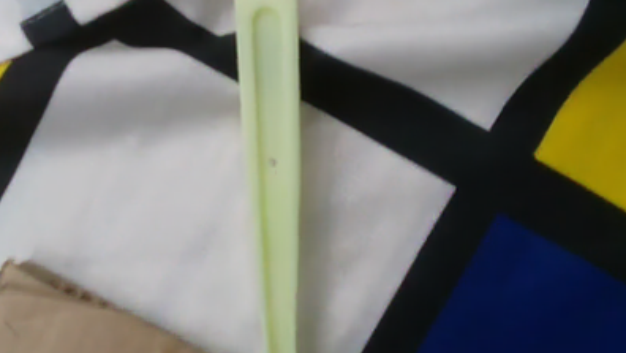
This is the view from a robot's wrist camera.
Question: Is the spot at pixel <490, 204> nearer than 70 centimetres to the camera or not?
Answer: yes

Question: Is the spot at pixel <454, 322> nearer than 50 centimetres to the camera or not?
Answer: yes

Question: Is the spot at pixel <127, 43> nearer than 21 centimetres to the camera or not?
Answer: no

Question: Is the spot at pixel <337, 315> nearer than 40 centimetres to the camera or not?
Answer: yes

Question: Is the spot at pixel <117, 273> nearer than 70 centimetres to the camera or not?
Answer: yes

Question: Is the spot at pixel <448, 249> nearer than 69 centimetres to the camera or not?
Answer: yes

